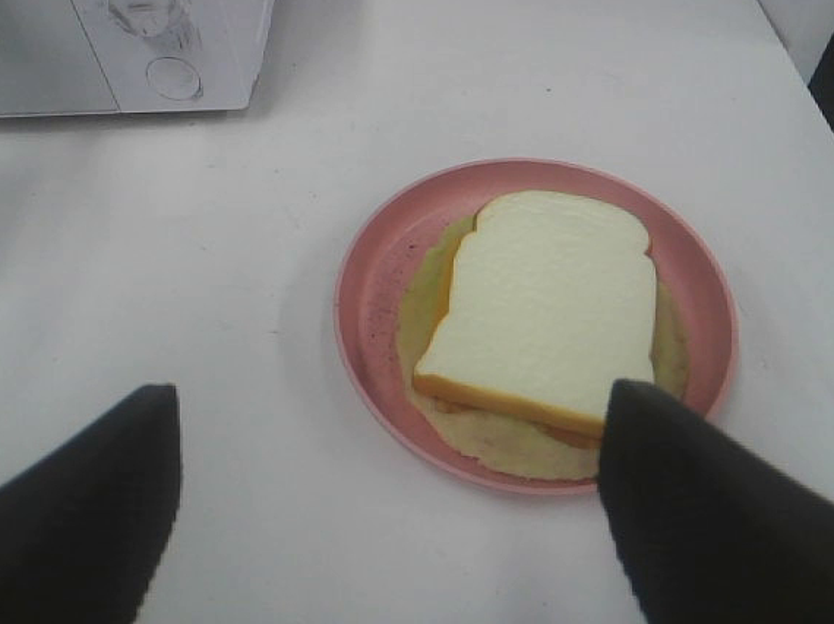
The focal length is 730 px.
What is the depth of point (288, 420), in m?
0.38
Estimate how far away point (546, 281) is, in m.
0.37
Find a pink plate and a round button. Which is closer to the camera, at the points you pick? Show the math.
Pink plate: at (388, 247), depth ≈ 43.5 cm
Round button: at (174, 79), depth ≈ 50.2 cm
Compare the depths: 43.5 < 50.2
Closer to the camera: pink plate
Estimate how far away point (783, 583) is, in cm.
7.2
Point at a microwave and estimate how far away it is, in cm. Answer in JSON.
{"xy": [54, 18], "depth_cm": 46.6}
